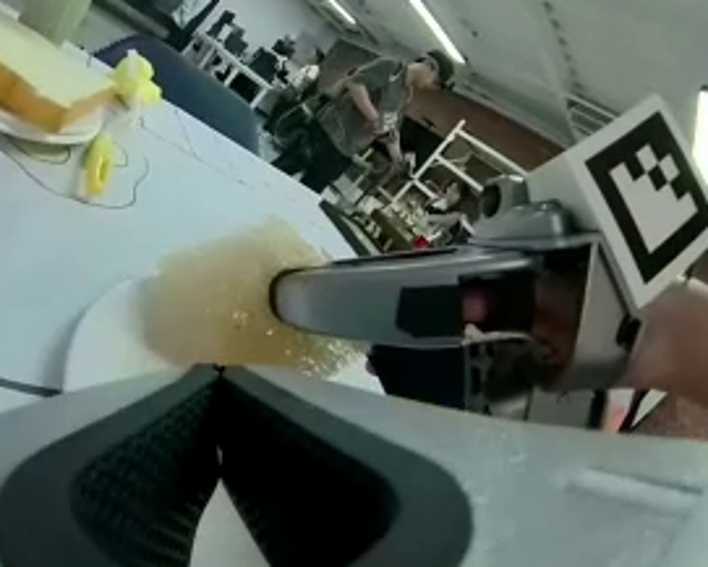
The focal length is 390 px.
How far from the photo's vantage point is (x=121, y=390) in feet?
0.283

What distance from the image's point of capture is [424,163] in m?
4.405

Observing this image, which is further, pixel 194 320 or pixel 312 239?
pixel 312 239

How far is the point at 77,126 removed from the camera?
19.2cm

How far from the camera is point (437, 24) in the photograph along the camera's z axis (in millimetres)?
3933

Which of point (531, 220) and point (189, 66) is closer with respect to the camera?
point (531, 220)

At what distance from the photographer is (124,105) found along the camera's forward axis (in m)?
0.319

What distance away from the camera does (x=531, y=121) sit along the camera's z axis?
458.8cm

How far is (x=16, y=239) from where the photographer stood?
12.8 cm

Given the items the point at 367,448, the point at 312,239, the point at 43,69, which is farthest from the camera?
the point at 312,239

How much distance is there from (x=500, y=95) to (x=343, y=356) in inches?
210.15

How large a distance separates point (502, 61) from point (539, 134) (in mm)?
954

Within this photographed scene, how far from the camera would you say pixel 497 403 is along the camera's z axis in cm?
20.0

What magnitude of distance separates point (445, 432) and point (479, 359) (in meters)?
0.138

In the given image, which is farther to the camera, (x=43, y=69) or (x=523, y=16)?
(x=523, y=16)

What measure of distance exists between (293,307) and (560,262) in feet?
0.370

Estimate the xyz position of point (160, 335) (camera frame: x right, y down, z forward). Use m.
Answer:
(-0.082, 0.026, 0.162)

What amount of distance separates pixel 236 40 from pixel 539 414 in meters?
4.491

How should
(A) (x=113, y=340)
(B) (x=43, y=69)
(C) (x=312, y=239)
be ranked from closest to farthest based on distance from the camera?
(A) (x=113, y=340) → (B) (x=43, y=69) → (C) (x=312, y=239)

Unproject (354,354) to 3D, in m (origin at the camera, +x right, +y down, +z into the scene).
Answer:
(0.000, 0.033, 0.197)

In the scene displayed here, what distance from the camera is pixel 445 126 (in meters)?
4.605

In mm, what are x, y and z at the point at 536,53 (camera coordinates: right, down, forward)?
(1997, -2153, 3641)

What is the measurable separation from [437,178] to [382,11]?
2061 mm
